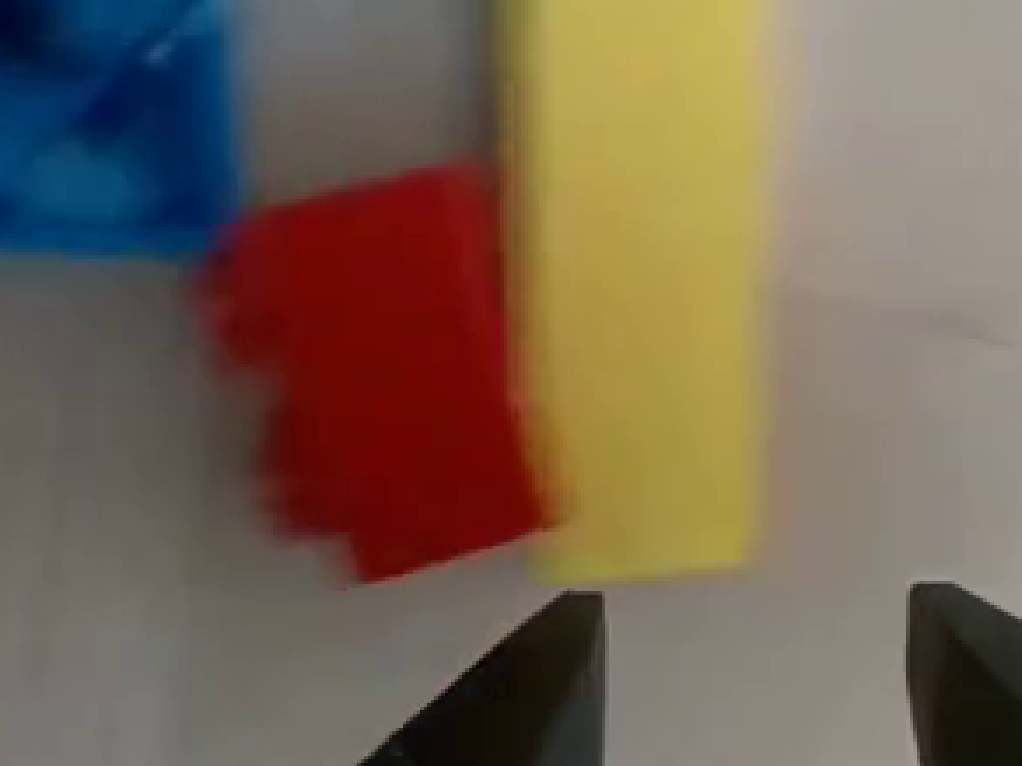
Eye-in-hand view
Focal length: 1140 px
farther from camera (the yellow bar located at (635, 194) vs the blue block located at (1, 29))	the yellow bar
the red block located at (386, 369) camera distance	9 cm
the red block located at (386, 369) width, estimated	2 cm
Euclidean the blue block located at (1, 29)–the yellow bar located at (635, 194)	5 cm
